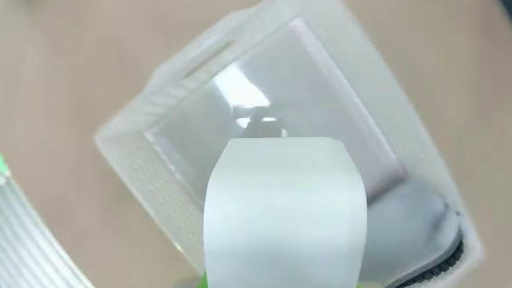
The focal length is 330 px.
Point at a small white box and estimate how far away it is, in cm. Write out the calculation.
Location: (286, 225)
Edge pixels: (204, 254), (363, 254)
Size in pixels = 363 − 204 = 159 px
Real size ≈ 4.3 cm
Distance = focal length × real size ÷ size in pixels = 330 × 4.3 ÷ 159 = 8.9 cm
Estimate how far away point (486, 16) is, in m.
0.300
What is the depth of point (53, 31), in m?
0.293
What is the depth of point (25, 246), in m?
0.474
